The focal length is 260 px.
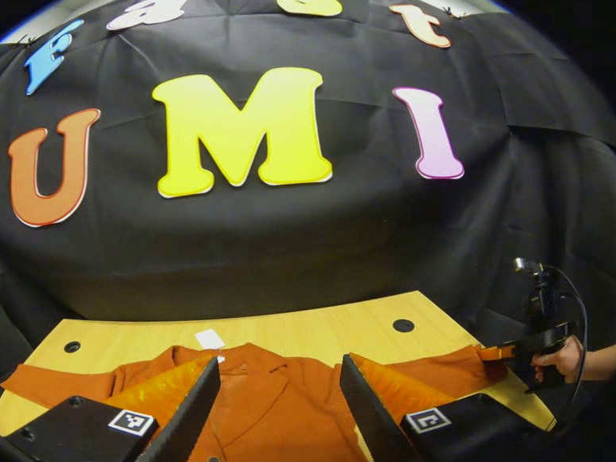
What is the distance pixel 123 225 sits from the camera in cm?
43.2

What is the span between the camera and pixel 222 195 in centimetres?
47.0

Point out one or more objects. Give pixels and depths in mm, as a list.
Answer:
- orange button-up garment [270, 433]: 251 mm
- wooden table [302, 331]: 529 mm
- small white tag [209, 338]: 492 mm

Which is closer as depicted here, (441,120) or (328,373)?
(328,373)

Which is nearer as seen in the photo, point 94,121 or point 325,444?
point 325,444

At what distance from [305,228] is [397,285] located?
1.073ft

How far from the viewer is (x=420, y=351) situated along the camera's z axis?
43.9 centimetres

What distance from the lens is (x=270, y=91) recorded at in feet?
1.450

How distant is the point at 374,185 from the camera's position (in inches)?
20.96

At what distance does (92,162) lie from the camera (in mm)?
383

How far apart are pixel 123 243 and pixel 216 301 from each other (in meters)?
0.264

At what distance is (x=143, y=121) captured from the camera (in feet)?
1.300

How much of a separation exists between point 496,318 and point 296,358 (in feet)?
2.482

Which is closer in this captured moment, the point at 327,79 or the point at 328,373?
the point at 328,373

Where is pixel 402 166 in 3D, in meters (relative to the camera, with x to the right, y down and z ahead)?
(0.214, -0.169, 0.535)

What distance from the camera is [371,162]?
51.8cm

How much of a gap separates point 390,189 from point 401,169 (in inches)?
2.34

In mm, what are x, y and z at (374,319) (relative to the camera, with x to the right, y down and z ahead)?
(165, 237, 562)
